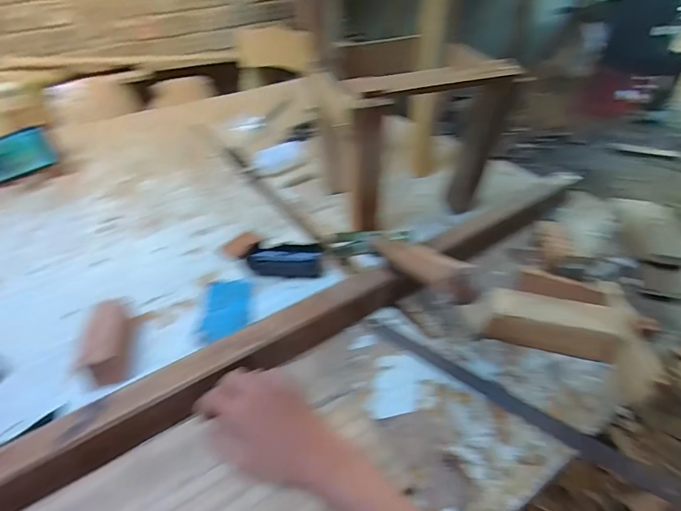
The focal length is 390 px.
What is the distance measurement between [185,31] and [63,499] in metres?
2.15

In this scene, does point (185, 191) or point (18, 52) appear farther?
point (18, 52)

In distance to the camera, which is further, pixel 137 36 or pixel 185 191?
pixel 137 36

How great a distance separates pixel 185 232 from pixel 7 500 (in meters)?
0.41

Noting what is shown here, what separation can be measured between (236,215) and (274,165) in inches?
5.85

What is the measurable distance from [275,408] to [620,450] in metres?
1.11

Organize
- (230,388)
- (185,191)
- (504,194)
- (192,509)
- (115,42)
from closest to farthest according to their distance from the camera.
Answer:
(192,509), (230,388), (504,194), (185,191), (115,42)

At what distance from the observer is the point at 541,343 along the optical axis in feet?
1.40

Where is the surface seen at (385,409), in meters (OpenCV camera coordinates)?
(0.044, 0.150, 0.377)

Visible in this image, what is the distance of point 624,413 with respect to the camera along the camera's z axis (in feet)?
3.60

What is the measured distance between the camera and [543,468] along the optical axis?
0.33 meters

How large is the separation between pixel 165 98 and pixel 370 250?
1.65 m

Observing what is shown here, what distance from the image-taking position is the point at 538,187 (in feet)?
2.01

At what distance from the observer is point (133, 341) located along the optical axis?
0.45 metres

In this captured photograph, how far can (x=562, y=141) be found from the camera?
2291 millimetres

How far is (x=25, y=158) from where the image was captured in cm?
76.0

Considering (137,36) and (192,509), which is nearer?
(192,509)

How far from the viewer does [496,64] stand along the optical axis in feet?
1.64

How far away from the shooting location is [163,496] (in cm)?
31.4

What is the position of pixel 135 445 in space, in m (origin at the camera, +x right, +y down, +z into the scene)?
(-0.185, 0.171, 0.350)

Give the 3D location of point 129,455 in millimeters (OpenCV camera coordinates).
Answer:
(-186, 176, 344)

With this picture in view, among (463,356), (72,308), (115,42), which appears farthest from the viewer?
(115,42)

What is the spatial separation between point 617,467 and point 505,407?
93.3 centimetres
